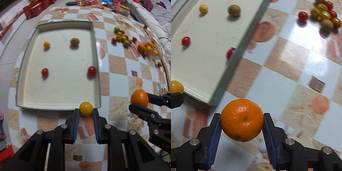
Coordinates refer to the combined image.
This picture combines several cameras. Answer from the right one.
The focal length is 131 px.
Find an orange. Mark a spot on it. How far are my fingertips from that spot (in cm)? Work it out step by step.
Where the fingertips would meet: pixel (242, 120), depth ≈ 12.9 cm
Orange: pixel (242, 123), depth ≈ 10.3 cm
Ahead = object depth - fingertip depth = 10.3 - 12.9 = -2.6 cm
Right of the fingertips ≈ -0.1 cm
Down from the fingertips ≈ -0.5 cm
Total distance = √(ahead² + right² + down²) = √((-2.6)² + (-0.1)² + (-0.5)²) = 2.6 cm
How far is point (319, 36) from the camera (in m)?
0.204
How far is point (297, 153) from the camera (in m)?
0.065
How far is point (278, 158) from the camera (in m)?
0.067
